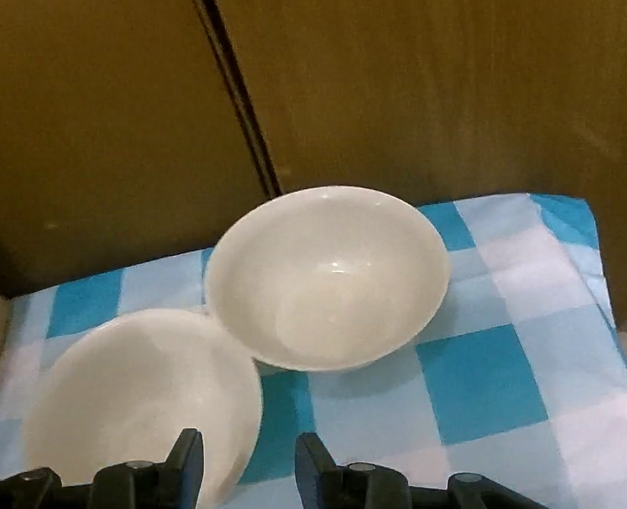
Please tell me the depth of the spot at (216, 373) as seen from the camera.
roughly 20.8cm
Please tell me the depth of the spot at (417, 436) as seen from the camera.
roughly 20.7cm
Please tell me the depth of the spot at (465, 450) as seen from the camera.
roughly 19.9cm
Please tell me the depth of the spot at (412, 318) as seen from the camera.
roughly 21.5cm
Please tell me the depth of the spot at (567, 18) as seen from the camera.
roughly 22.7cm
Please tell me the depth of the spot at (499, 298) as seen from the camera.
roughly 25.2cm
